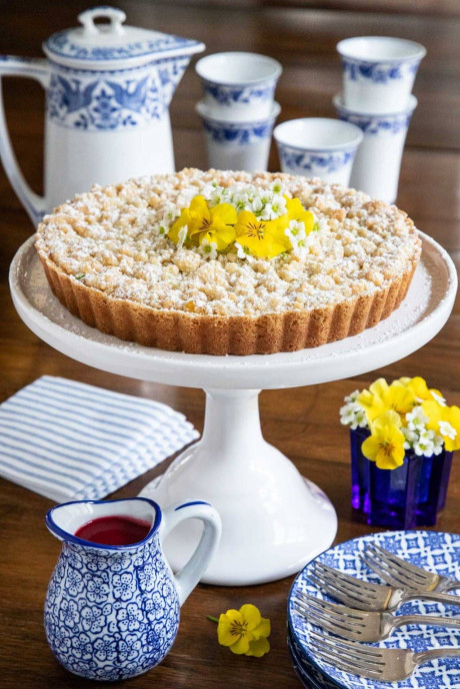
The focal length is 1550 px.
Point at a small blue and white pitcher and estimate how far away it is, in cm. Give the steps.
Position in the image: (119, 587)
Opposite edges: (75, 673), (169, 507)
Span in the image = √((169 − 75)² + (673 − 507)²) = 191 px
Actual span ≈ 10.6 cm
Depth = focal length × actual span / span in the image = 1550 × 10.6 / 191 = 86.0 cm
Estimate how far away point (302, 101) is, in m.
1.728
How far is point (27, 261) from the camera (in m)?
0.992
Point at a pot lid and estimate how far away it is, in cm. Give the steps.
Position in the image: (113, 42)
Opposite edges: (45, 42), (203, 44)
Span in the image = √((203 − 45)² + (44 − 42)²) = 158 px
Actual span ≈ 13.1 cm
Depth = focal length × actual span / span in the image = 1550 × 13.1 / 158 = 128.5 cm
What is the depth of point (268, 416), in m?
1.108
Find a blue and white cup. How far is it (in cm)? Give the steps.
Position in the image: (378, 148)
Opposite edges: (377, 114), (381, 200)
Span in the image = √((381 − 377)² + (200 − 114)²) = 86 px
Actual span ≈ 8.0 cm
Depth = focal length × actual span / span in the image = 1550 × 8.0 / 86 = 144.2 cm
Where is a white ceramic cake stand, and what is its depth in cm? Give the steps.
Position in the image: (232, 418)
Opposite edges: (25, 323), (424, 344)
Span in the image = √((424 − 25)² + (344 − 323)²) = 400 px
Actual span ≈ 25.0 cm
Depth = focal length × actual span / span in the image = 1550 × 25.0 / 400 = 96.9 cm
